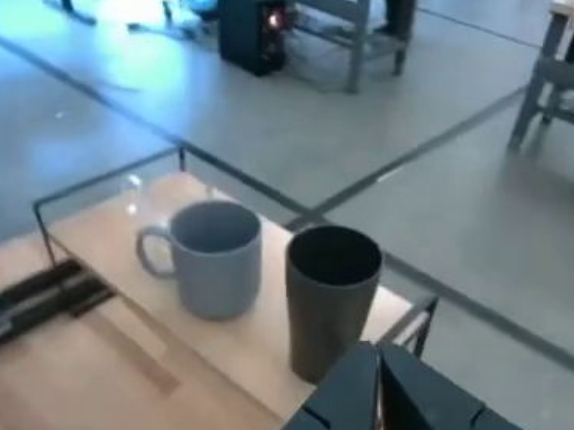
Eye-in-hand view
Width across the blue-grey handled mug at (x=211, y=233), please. about 11.1cm
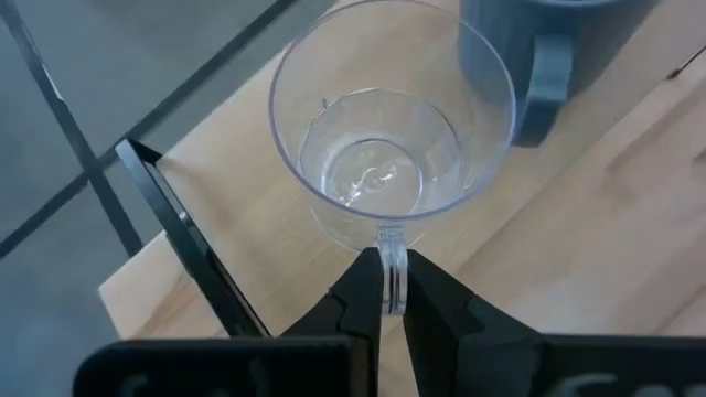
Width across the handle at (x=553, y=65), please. about 1.5cm
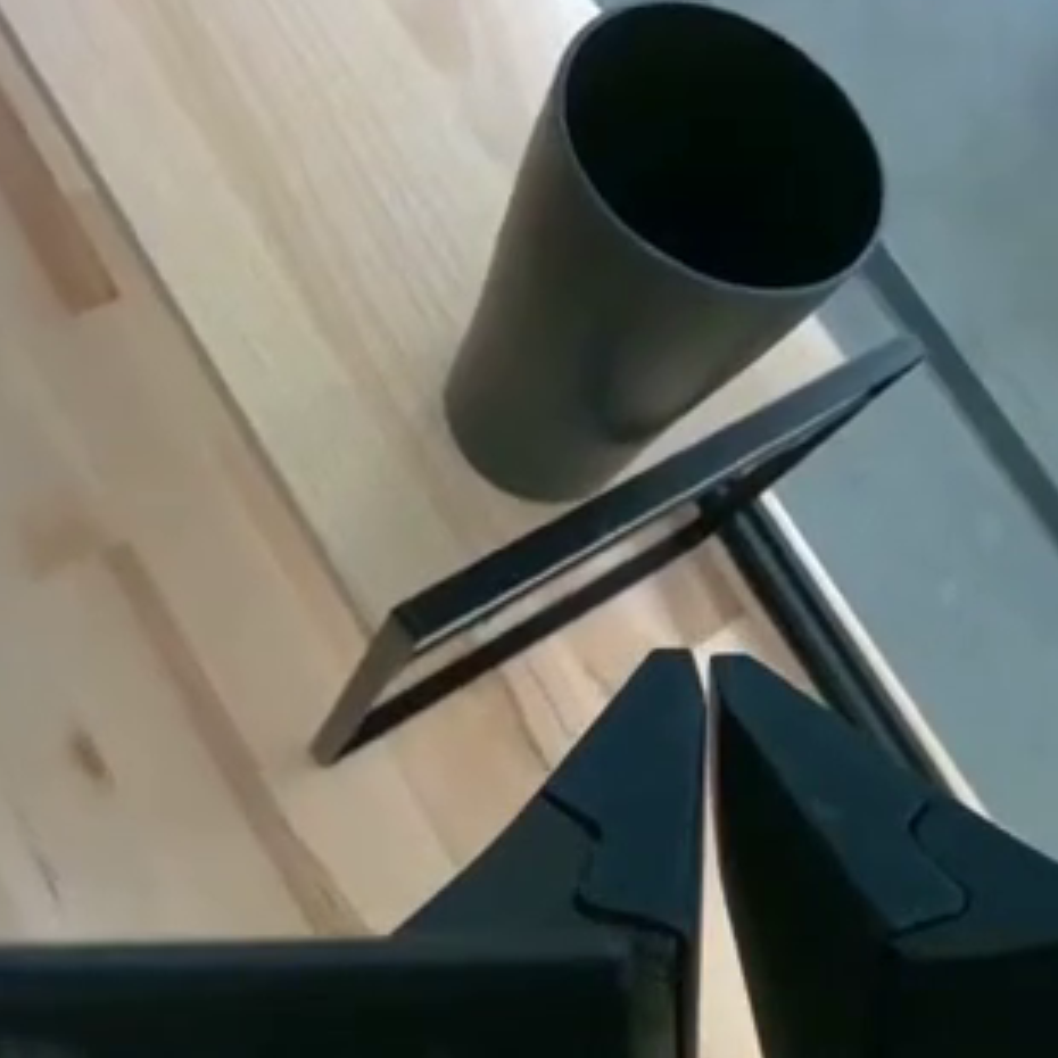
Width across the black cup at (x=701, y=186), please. about 6.6cm
